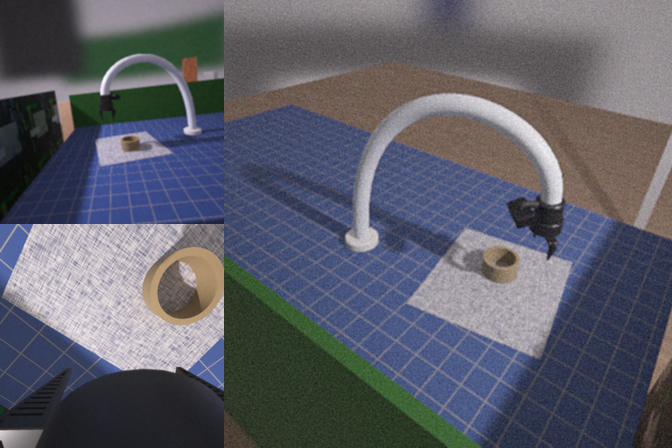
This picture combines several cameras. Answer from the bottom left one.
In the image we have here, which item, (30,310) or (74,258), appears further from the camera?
(30,310)

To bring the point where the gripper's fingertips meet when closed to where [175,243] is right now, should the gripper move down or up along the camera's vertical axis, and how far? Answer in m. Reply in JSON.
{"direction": "up", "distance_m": 0.157}

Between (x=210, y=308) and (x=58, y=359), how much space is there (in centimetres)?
25.5

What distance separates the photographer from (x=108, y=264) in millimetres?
216

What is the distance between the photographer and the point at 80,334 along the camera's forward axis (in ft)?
0.83

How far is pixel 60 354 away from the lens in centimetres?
26.8

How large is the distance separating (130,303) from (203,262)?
107mm

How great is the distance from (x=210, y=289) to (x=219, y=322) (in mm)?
85

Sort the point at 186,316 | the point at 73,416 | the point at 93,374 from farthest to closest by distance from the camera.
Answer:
1. the point at 93,374
2. the point at 186,316
3. the point at 73,416

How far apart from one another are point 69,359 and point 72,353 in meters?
0.01

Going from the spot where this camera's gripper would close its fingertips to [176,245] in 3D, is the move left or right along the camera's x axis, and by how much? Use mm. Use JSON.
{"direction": "right", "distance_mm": 84}

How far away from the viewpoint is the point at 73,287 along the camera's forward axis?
0.23 m

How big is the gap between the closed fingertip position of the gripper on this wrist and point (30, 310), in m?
0.20

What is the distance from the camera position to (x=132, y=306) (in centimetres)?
23.9

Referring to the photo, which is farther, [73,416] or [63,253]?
[63,253]

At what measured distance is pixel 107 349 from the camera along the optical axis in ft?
0.87

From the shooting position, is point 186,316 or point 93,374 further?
point 93,374

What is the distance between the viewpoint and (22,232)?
202mm

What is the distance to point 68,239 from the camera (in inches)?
8.06

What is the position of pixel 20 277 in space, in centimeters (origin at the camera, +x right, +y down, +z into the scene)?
(-13.8, -8.8, 22.0)

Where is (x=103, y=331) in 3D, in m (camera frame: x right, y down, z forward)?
(-0.014, -0.009, 0.252)

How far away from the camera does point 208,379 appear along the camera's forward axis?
0.965 feet

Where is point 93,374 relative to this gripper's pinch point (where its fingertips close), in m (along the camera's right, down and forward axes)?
(-0.044, 0.050, 0.176)

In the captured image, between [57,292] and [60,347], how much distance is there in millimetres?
95

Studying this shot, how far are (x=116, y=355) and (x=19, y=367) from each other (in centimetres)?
18.3

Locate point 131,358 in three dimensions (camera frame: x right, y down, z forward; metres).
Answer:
(0.036, 0.042, 0.272)

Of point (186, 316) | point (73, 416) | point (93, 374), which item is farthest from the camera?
point (93, 374)
